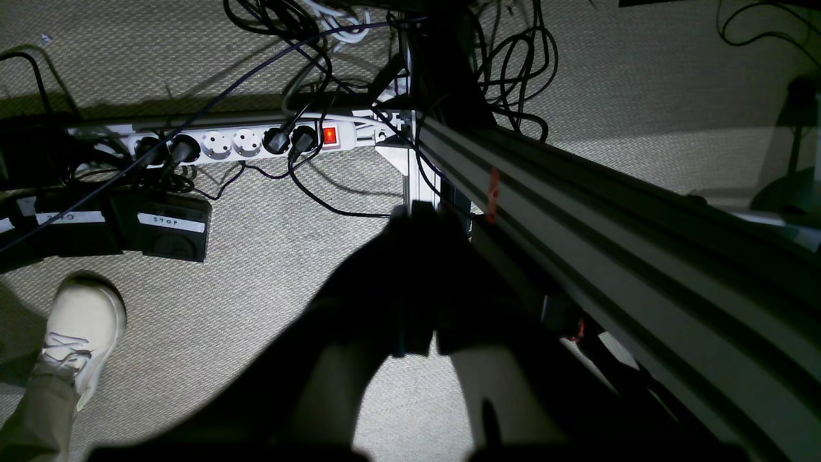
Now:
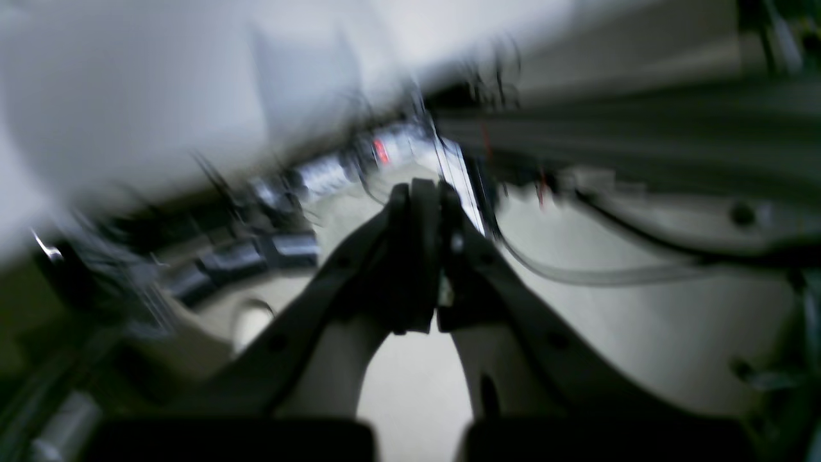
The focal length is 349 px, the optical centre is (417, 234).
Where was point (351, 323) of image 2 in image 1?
on the gripper
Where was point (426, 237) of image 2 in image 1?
moved
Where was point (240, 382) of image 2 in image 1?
on the gripper
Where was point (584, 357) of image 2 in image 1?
on the gripper
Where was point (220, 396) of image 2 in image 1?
on the gripper
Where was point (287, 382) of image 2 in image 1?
on the gripper
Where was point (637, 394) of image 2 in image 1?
on the gripper
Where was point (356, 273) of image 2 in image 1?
on the gripper
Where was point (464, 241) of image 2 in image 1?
on the gripper
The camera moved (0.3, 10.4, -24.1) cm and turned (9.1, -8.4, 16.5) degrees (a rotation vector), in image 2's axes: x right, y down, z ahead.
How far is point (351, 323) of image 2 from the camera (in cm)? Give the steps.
Same point in image 1: it moves with the camera, so can't triangulate
Depth by eye ≈ 8.0 cm
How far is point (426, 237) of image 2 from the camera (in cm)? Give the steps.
Same point in image 1: it moved, so can't triangulate
Depth by eye ≈ 9.7 cm
